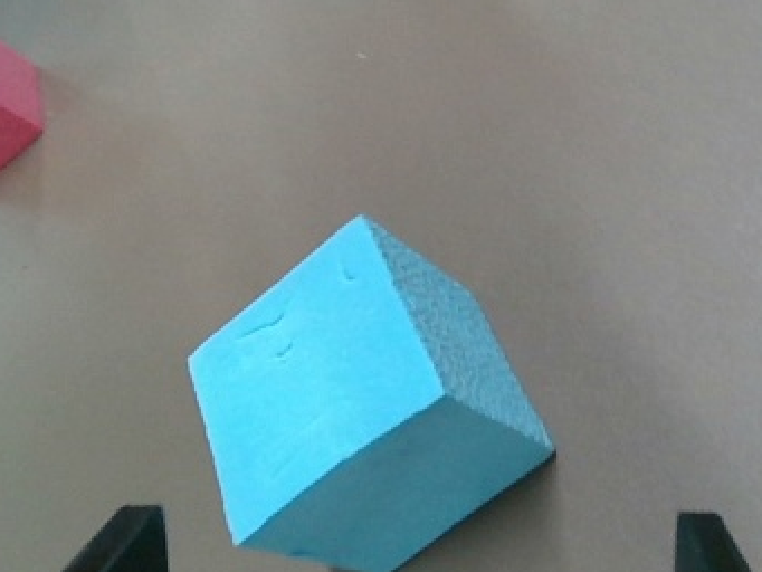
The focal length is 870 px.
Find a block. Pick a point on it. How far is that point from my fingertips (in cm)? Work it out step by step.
Where the fingertips would meet: pixel (429, 530), depth ≈ 16.4 cm
Block: pixel (369, 414), depth ≈ 19.6 cm
Ahead = object depth - fingertip depth = 19.6 - 16.4 = 3.2 cm
Right of the fingertips ≈ -1.6 cm
Down from the fingertips ≈ -1.5 cm
Straight-line distance = √(ahead² + right² + down²) = √(3.2² + (-1.6)² + (-1.5)²) = 3.9 cm
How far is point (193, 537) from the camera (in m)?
0.283
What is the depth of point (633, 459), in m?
0.225
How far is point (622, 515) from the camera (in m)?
0.220
